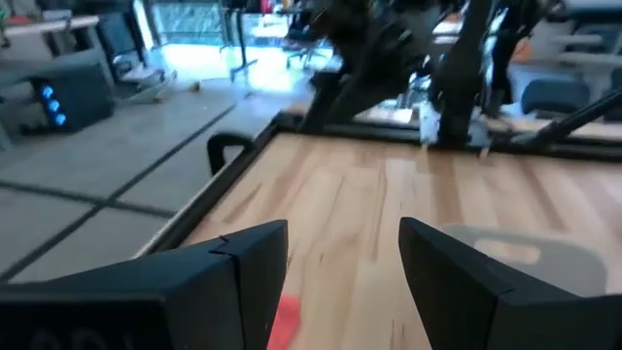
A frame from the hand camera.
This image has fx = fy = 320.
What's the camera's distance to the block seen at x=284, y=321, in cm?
That's 29.6 cm.
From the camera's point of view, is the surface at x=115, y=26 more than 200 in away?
no
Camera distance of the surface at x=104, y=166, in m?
Roughly 2.286 m from the viewpoint.
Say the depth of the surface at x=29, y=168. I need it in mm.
That's 2282 mm.
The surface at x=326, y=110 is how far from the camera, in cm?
34.6 cm or so.
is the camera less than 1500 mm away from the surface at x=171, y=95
no
